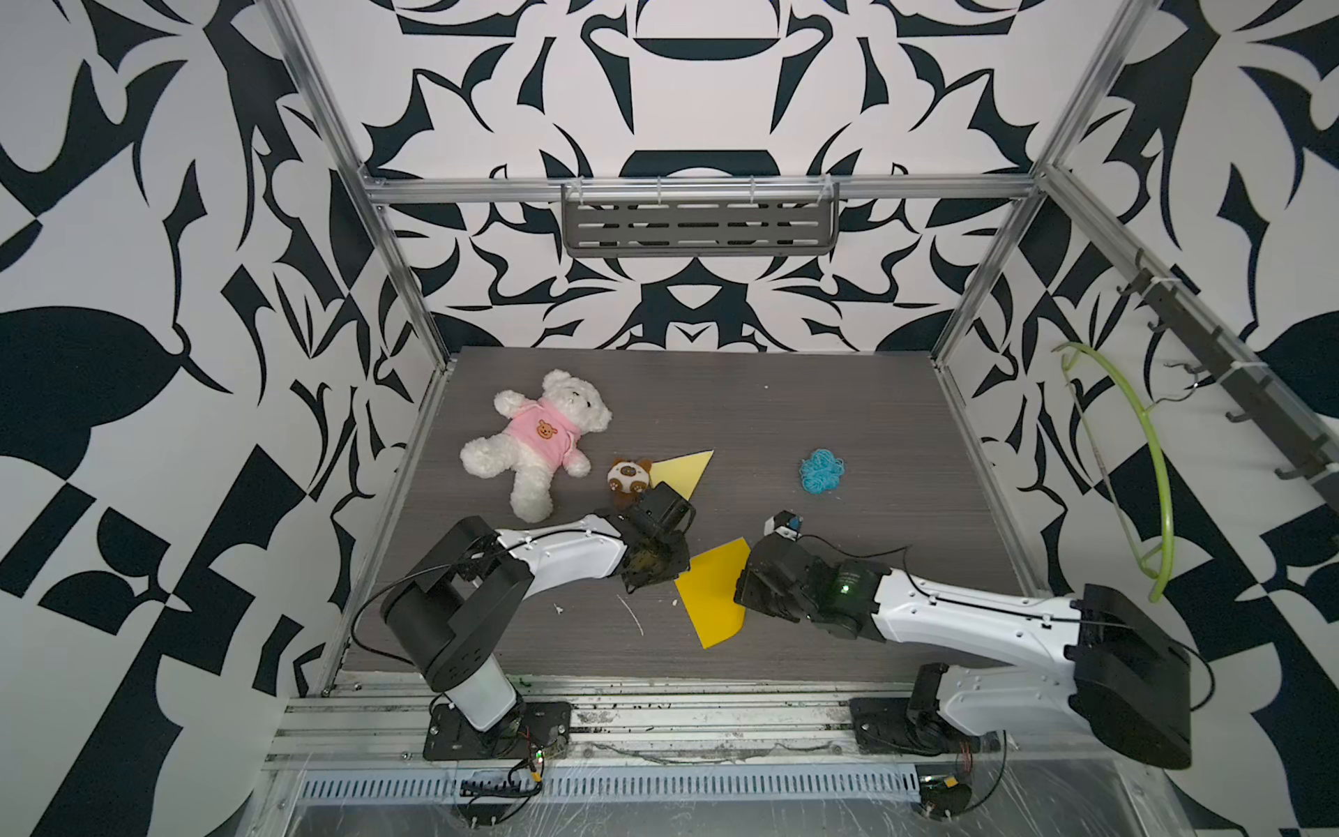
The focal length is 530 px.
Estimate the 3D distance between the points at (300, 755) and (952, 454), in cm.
119.8
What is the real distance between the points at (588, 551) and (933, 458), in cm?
78.4
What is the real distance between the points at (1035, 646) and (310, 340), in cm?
100.7
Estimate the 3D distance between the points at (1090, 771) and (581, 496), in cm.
85.6
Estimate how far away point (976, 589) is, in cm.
52.7
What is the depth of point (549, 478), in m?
0.972
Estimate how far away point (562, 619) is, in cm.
86.2
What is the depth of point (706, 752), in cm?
74.3
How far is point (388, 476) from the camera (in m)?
1.074
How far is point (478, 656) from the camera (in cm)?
47.0
